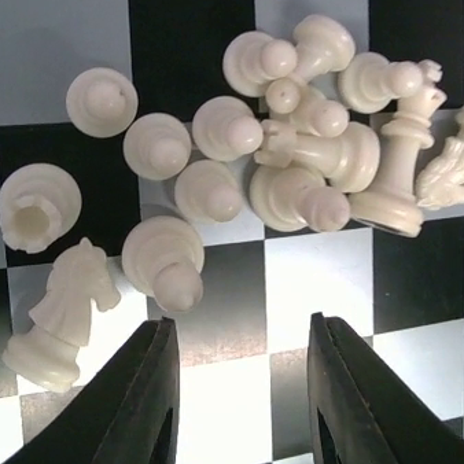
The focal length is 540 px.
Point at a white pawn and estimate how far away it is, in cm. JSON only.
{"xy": [158, 139], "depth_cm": 11.2}
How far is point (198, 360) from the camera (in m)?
0.14
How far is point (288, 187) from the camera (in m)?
0.13
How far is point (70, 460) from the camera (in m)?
0.05
